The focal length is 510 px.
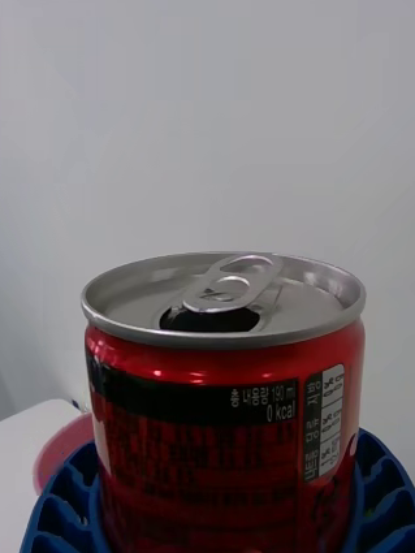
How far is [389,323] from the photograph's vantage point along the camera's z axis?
433 mm

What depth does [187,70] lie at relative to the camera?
1.715 ft

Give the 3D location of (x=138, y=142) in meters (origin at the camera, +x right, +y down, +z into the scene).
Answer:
(-0.082, -0.161, 0.617)

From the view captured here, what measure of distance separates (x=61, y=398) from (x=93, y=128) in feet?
1.93

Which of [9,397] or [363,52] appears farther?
[9,397]

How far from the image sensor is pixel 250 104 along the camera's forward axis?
47.6 centimetres

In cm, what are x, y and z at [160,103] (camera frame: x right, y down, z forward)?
(-5.2, -19.3, 56.8)

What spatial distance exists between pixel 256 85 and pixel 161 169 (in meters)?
0.17

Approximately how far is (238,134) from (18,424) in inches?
27.39

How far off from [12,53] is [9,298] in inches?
20.10

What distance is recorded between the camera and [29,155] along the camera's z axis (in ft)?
2.77

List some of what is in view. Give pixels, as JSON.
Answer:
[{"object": "can", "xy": [224, 436]}]

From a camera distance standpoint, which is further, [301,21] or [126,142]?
[126,142]

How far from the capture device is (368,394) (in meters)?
0.47

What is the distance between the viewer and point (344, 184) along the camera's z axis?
1.401 feet

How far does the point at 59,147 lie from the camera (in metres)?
0.76

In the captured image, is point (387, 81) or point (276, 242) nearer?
point (387, 81)

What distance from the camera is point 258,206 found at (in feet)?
1.66
